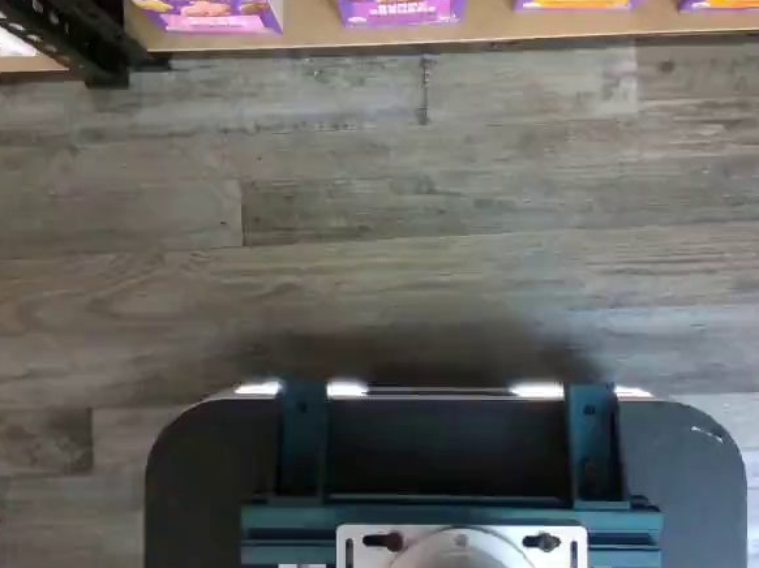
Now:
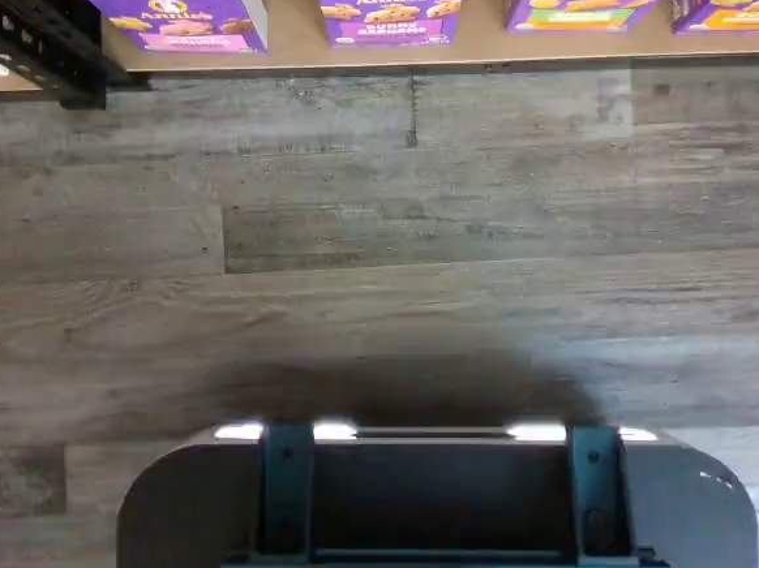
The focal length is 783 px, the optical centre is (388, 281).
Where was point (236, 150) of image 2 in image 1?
[253, 128]
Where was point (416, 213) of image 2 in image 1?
[427, 187]
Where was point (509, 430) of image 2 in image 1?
[512, 389]
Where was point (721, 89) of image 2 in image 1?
[724, 66]
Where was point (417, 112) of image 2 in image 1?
[428, 90]
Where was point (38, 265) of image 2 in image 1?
[66, 238]
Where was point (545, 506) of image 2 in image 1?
[545, 457]
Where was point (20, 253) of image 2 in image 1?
[48, 227]
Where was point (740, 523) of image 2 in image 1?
[730, 475]
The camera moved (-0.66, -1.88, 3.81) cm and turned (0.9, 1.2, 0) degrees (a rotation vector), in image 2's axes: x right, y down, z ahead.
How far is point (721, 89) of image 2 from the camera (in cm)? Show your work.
Match in image 1: (724, 66)
Lens distortion: small
With the camera's turn undone = (724, 66) rotated by (-0.9, -1.2, 0) degrees = (703, 81)
Disparity in x = 703 - 721 = -18 px
Pixels from centre = 703 - 388 = 315 px
Depth = (focal length * move right - pixels from centre * move ahead) / disparity = (783 * (-0.66) - 315 * 3.81) / (-18) = (-516.78 - 1200.15) / (-18) = -1716.93 / (-18) = 95.4 cm
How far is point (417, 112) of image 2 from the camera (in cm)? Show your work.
Match in image 1: (428, 90)
Lens distortion: small
With the camera's turn undone = (428, 90) rotated by (-0.9, -1.2, 0) degrees = (411, 103)
Disparity in y = 103 - 112 = -9 px, too small to triangulate
Depth by eye: about 96.0 cm
